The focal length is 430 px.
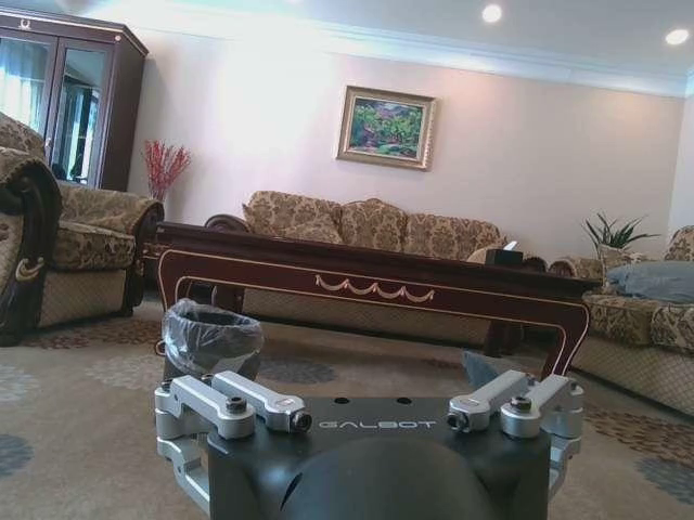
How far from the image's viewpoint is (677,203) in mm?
3660

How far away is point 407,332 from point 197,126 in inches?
100.25

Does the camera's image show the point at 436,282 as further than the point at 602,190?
No

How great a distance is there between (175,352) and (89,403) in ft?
1.086

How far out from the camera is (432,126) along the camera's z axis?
370.8 cm

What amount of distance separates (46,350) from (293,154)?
2639 millimetres

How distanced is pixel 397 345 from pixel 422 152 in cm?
188.2

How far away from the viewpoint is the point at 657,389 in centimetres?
176.7

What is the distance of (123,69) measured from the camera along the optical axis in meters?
3.404

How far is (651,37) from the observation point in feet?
10.832

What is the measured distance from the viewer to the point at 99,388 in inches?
46.90

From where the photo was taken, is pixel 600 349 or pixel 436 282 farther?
pixel 600 349

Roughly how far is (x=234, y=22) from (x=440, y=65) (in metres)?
1.850

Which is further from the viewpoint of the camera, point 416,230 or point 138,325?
point 416,230

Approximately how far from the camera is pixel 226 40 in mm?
3714

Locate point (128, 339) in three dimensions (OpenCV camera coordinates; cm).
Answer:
(-91.3, 32.8, 180.6)

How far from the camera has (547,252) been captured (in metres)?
3.708

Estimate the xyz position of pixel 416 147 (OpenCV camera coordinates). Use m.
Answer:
(0.650, -1.006, 3.711)

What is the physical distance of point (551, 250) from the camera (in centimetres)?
368.9

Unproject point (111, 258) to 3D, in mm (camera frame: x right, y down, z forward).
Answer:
(-1053, -21, 1928)

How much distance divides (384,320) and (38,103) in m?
3.222

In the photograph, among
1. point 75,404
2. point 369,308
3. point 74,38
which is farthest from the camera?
point 74,38

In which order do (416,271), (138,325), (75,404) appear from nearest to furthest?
(75,404) < (416,271) < (138,325)
